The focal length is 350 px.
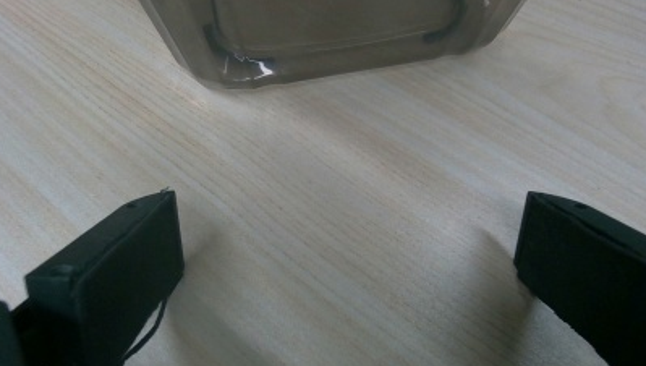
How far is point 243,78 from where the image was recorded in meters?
0.12

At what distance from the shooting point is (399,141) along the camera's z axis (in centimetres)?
11.7

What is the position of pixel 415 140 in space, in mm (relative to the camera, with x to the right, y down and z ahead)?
(30, -14, 117)

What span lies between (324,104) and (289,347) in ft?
0.25

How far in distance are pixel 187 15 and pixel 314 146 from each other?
65 mm

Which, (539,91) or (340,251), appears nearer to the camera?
(340,251)

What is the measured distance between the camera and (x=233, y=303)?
93 millimetres

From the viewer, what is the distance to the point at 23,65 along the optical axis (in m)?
0.13

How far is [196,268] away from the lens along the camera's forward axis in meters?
0.10

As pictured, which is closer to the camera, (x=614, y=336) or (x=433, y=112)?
(x=614, y=336)

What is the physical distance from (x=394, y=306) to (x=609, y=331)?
4.4 cm

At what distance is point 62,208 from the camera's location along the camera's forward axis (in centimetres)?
10.5

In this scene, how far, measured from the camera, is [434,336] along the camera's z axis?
0.09 meters

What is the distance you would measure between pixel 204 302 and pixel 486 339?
0.241ft

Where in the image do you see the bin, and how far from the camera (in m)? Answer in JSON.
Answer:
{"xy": [323, 26], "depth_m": 0.140}

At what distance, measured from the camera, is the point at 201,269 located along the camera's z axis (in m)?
0.10

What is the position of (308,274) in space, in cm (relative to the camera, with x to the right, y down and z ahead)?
(-0.4, 2.5, 9.7)
